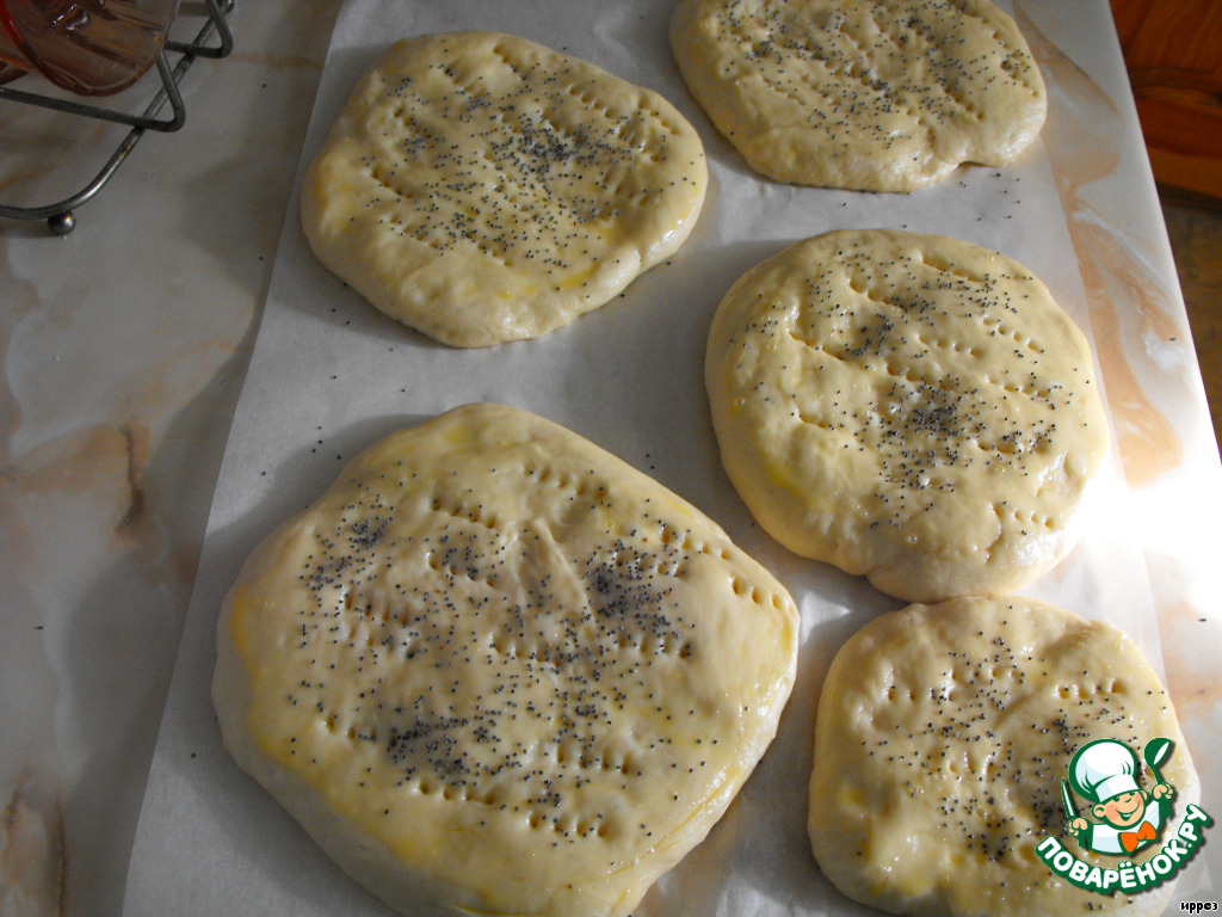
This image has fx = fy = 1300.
1. Compared to 30 cm, is the raw pita dough at (497, 186) wider? Reply YES or NO.
NO
2. How far does the raw pita dough at (497, 186) lie from the point of view of this shot?
45.1 cm
